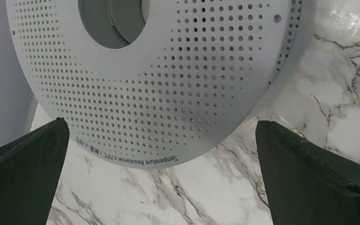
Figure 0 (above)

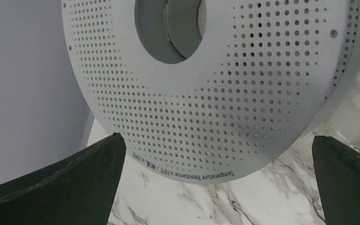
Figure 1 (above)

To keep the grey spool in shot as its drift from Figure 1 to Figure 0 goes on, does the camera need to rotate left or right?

Left.

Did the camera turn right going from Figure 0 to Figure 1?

No.

